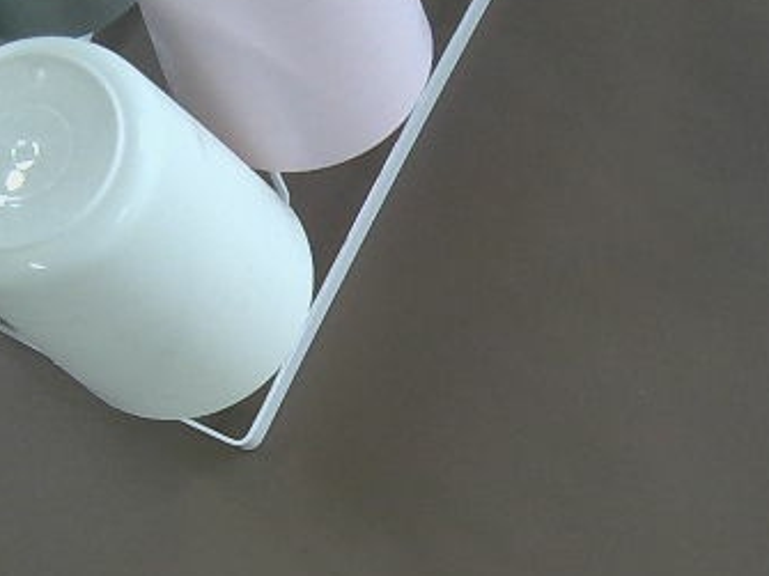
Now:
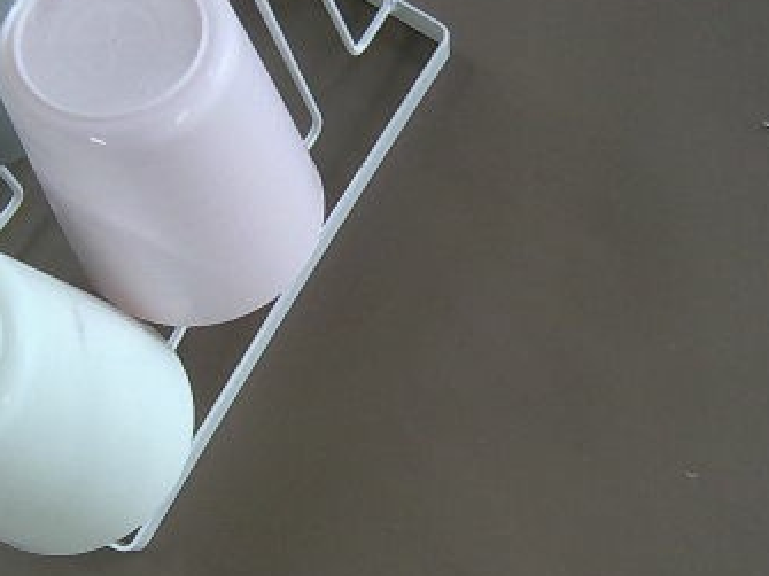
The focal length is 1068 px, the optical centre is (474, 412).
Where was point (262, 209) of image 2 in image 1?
[375, 18]
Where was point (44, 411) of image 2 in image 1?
[169, 215]
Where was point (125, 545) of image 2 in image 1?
[241, 436]
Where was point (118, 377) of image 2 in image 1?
[238, 197]
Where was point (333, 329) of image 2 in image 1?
[438, 206]
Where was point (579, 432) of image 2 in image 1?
[706, 292]
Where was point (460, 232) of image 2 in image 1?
[562, 96]
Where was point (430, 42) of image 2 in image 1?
out of view
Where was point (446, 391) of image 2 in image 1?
[561, 260]
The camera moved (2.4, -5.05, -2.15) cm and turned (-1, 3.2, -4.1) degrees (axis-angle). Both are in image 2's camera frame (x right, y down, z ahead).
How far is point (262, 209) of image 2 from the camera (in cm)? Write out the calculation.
Match in image 1: (375, 18)
Lens distortion: small
With the camera's turn undone = (375, 18) rotated by (1, -3.2, 4.1) degrees = (343, -14)
Shift in y = -14 - 209 = -223 px
Pixels from centre = -14 - 412 = -426 px
Depth = (focal length * move down - pixels from centre * move ahead) / shift = (1068 * (-5.05) - (-426) * (-2.15)) / (-223) = (-5393.4 - 915.9) / (-223) = -6309.3 / (-223) = 28.3 cm
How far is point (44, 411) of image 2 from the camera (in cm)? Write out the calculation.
Match in image 1: (169, 215)
Lens distortion: small
With the camera's turn undone = (169, 215) rotated by (1, -3.2, 4.1) degrees = (118, 168)
Shift in y = 168 - 411 = -243 px
Pixels from centre = 168 - 412 = -244 px
Depth = (focal length * move down - pixels from centre * move ahead) / shift = (1068 * (-5.05) - (-244) * (-2.15)) / (-243) = (-5393.4 - 524.6) / (-243) = -5918 / (-243) = 24.4 cm
